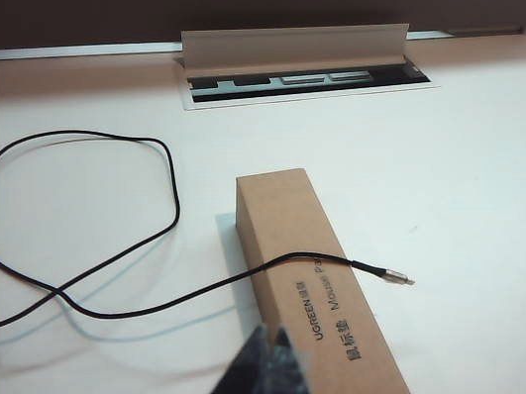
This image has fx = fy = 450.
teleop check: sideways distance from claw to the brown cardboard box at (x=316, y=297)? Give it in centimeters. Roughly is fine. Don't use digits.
One centimetre right
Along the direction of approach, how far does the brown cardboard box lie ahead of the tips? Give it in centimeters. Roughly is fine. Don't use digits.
Seventeen centimetres
